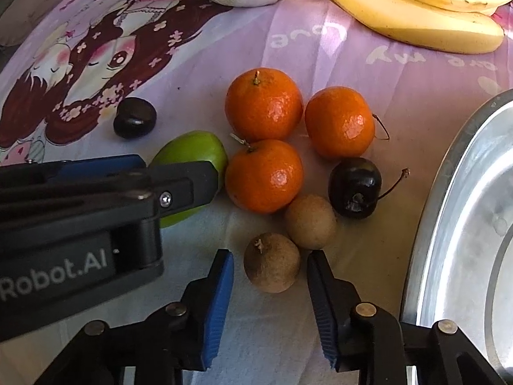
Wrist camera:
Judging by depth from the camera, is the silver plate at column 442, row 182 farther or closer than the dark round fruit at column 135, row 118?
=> closer
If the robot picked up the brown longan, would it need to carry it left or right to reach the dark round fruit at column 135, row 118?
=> left
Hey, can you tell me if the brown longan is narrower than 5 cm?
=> yep
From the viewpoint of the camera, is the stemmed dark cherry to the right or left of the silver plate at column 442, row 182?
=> left
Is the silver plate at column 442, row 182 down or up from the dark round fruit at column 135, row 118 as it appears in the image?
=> down
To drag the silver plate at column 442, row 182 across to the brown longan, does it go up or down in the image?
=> down
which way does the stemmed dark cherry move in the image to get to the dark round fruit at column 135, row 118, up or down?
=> up
